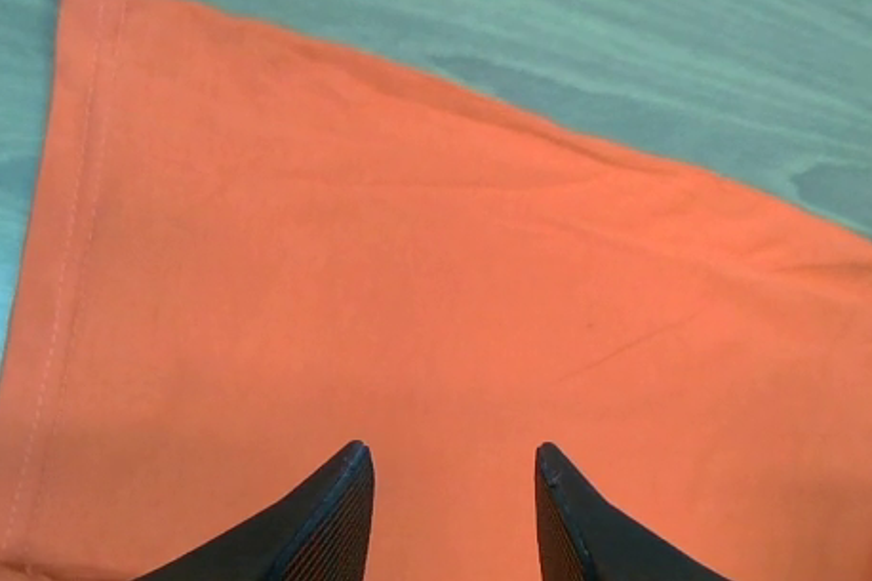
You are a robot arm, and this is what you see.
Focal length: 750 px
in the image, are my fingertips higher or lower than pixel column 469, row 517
The fingertips are higher in the image.
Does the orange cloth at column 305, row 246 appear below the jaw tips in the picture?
Nope.
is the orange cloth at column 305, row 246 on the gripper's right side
nope
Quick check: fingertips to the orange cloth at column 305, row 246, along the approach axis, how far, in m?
0.123 m in the pointing direction.
